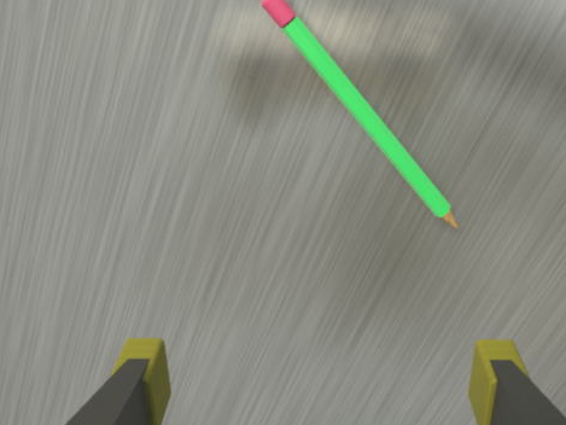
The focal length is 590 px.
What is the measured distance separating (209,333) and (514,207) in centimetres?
14.2

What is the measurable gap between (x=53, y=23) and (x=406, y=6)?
0.403ft

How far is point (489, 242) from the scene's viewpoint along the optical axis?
237 millimetres

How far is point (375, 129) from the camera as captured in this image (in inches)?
8.35

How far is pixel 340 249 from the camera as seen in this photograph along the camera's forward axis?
0.245m

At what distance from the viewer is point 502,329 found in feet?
0.844

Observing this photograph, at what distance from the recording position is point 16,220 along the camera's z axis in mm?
250

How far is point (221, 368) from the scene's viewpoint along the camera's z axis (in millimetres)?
280

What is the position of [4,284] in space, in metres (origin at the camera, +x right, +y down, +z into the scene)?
(-0.121, 0.031, 0.266)

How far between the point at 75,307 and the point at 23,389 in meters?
0.060

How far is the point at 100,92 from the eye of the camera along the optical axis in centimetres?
22.1

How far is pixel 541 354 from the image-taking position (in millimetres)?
262

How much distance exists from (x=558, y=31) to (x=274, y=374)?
0.188m

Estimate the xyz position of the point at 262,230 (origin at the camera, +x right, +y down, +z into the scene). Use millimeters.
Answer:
(-8, 7, 243)
